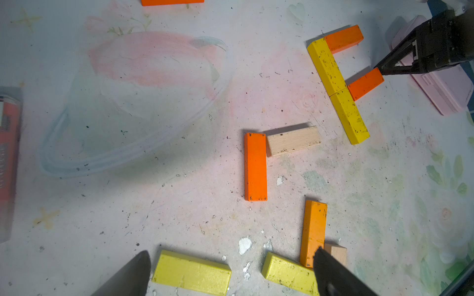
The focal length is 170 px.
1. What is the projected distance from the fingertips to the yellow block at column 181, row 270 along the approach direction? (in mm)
55 millimeters
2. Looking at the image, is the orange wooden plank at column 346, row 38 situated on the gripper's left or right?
right
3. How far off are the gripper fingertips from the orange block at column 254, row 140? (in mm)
157 millimeters
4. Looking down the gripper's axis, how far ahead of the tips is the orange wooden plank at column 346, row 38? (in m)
0.287 meters
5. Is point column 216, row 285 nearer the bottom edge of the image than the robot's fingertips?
yes
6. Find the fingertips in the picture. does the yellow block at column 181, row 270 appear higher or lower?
lower
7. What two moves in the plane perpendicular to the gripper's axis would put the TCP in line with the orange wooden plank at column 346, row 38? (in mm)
201 millimeters to the right, 130 millimeters up
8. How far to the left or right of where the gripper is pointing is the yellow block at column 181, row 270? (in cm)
5.9 centimeters to the left
